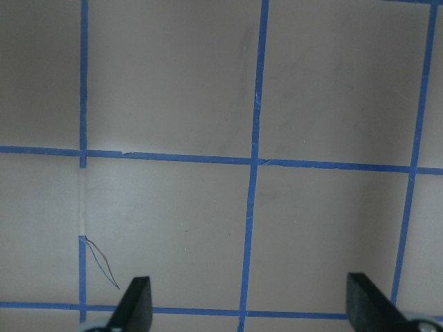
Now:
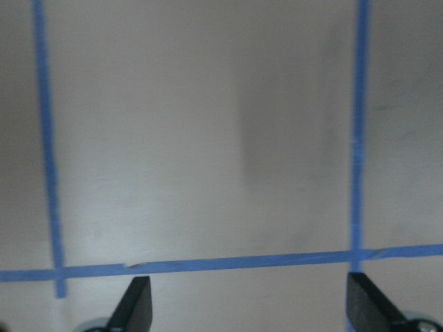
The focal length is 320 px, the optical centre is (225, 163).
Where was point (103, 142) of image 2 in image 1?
[116, 79]
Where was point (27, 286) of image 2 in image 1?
[63, 159]
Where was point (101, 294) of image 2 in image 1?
[106, 168]
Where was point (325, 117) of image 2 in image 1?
[242, 79]
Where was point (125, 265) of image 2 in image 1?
[122, 152]
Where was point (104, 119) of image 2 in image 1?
[119, 66]
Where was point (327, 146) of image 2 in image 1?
[242, 96]
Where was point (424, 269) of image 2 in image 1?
[292, 174]
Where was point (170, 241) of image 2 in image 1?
[149, 141]
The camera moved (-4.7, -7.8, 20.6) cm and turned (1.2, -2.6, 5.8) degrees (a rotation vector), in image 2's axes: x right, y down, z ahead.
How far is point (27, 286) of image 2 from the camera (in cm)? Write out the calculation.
Match in image 1: (63, 159)
Lens distortion: small
Without the rotation = (63, 159) rotated by (-1.2, 2.6, -5.8) degrees = (81, 181)
Shift in y = 181 − 286 = -105 px
Pixels from centre = 181 − 163 = 18 px
Depth = (focal length × move down − pixels from centre × move ahead) ÷ shift = (320 × (-7.8) − 18 × 20.6) ÷ (-105) = (-2496 − 370.8) ÷ (-105) = -2866.8 ÷ (-105) = 27.3 cm
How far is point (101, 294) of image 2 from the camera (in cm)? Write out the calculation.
Match in image 1: (106, 168)
Lens distortion: small
Without the rotation = (106, 168) rotated by (-1.2, 2.6, -5.8) degrees = (124, 186)
Shift in y = 186 − 294 = -108 px
Pixels from centre = 186 − 163 = 23 px
Depth = (focal length × move down − pixels from centre × move ahead) ÷ shift = (320 × (-7.8) − 23 × 20.6) ÷ (-108) = (-2496 − 473.8) ÷ (-108) = -2969.8 ÷ (-108) = 27.5 cm
